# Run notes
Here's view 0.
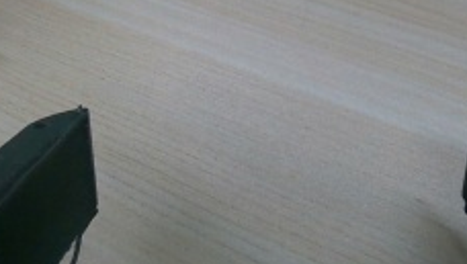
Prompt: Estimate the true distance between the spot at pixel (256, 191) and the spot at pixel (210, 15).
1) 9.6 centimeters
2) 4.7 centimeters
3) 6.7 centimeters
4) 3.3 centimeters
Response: 3

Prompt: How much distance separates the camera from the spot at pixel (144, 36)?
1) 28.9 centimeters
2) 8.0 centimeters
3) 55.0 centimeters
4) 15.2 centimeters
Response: 4

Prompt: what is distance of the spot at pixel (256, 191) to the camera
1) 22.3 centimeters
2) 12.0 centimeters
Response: 2

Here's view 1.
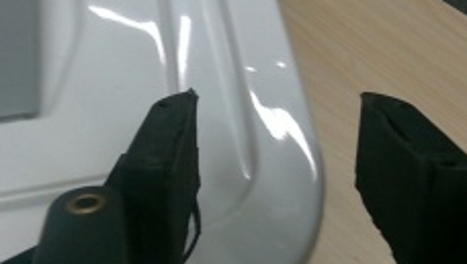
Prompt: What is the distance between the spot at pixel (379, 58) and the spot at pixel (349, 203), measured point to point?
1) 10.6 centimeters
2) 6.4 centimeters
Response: 1

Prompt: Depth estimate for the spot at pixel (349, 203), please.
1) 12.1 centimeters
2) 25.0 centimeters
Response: 2

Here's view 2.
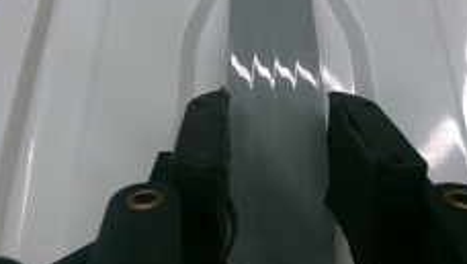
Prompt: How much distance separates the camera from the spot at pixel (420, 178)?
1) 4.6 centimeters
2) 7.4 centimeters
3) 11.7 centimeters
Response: 2

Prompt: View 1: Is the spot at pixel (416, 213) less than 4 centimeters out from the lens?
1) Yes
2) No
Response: 2

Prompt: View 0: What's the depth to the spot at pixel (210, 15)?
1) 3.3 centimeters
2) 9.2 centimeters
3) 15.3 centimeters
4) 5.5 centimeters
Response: 3

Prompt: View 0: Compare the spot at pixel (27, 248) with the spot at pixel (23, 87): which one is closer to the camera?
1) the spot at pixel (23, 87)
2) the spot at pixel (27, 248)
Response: 2

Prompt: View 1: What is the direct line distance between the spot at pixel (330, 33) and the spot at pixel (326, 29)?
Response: 0.4 centimeters

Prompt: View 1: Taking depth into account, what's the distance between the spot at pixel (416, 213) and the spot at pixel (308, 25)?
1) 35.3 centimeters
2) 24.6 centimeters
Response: 2

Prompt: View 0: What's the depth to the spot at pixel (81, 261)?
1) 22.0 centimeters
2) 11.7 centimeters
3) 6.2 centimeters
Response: 2

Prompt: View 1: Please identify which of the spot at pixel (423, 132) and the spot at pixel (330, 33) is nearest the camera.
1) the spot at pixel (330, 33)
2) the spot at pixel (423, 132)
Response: 2

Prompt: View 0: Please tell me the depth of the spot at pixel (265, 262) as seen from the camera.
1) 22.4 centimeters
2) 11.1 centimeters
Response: 2

